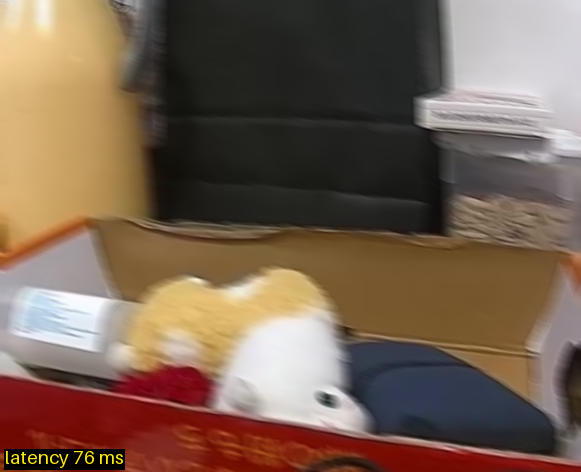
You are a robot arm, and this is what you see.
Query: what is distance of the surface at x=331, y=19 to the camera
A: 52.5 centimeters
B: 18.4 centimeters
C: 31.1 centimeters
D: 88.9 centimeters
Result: A
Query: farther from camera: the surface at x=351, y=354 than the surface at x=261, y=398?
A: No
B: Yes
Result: B
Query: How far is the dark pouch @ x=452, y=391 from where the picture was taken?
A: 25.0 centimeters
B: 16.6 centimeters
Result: A
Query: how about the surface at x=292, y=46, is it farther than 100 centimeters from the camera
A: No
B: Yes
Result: A
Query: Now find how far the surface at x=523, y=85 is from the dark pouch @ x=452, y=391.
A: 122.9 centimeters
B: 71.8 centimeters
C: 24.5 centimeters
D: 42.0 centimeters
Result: D
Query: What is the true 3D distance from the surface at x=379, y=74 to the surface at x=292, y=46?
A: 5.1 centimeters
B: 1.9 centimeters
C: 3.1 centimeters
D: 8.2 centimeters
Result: D
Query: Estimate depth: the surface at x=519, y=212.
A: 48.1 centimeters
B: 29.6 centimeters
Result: A
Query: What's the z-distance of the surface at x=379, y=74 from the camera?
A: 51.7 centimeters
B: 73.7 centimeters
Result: A
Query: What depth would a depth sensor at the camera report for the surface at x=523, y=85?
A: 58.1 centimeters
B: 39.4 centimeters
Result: A
